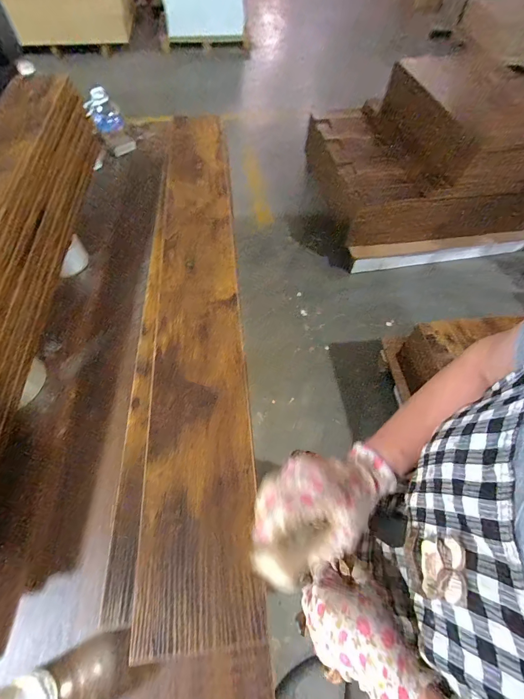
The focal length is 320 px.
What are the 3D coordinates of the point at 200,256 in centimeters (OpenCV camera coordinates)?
(-10.2, -15.3, 53.0)

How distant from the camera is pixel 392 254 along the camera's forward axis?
1.666 metres

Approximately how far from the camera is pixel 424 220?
5.000ft

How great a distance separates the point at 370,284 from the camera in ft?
5.875

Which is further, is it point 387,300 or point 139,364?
point 387,300

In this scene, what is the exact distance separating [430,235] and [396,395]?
87.4cm

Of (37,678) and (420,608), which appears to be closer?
(420,608)

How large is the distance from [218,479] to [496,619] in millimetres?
245

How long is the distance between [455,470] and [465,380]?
15.8cm

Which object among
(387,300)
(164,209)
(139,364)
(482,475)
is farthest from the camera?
(387,300)

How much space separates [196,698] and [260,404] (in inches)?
40.91

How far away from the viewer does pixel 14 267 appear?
510mm

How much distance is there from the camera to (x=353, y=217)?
1592 mm

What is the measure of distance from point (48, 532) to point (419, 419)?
496 millimetres

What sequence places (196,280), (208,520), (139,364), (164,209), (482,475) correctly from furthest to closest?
(164,209) → (196,280) → (139,364) → (208,520) → (482,475)

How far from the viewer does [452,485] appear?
0.857ft

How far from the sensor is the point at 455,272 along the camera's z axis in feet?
5.567

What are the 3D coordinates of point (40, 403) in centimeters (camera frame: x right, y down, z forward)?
(-36.4, 8.8, 53.1)

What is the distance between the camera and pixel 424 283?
1.744 m

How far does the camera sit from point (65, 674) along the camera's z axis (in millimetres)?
364

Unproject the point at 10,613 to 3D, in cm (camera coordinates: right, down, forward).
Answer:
(-30.2, 31.7, 38.8)

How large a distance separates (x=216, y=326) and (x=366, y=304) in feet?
5.107

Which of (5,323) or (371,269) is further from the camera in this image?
(371,269)
